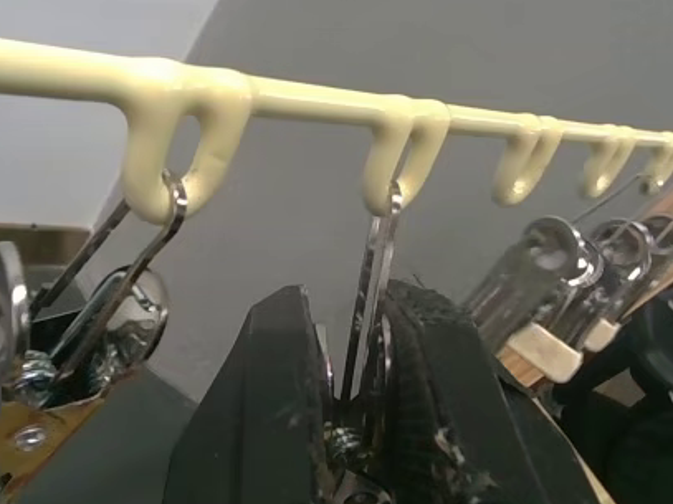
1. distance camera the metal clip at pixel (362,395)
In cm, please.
8.6
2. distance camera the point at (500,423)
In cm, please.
6.7
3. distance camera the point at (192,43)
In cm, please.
100.9
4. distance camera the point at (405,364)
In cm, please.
7.7
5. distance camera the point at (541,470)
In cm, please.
6.4
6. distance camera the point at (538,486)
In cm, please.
6.2
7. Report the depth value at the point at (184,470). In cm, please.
6.4
